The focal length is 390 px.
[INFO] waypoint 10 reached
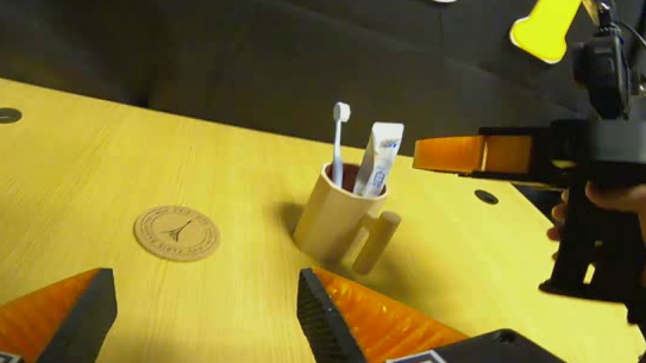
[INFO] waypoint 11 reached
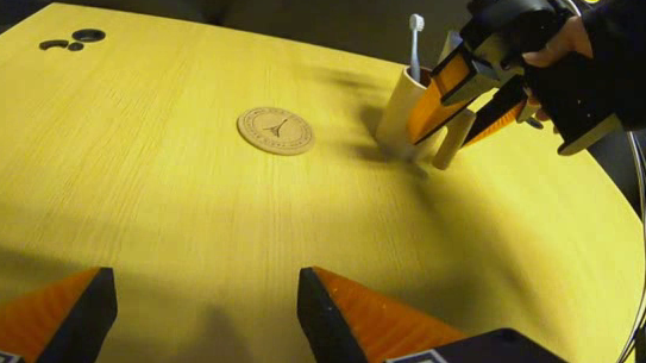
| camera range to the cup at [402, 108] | 44.8 centimetres. |
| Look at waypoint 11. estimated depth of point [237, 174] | 35.6 centimetres. |
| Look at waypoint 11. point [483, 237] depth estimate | 40.0 centimetres. |
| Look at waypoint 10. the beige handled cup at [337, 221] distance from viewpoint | 39.8 centimetres. |
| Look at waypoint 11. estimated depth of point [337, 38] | 63.7 centimetres. |
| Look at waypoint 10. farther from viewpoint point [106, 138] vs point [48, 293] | Point [106, 138]. |
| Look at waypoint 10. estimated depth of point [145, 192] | 40.4 centimetres. |
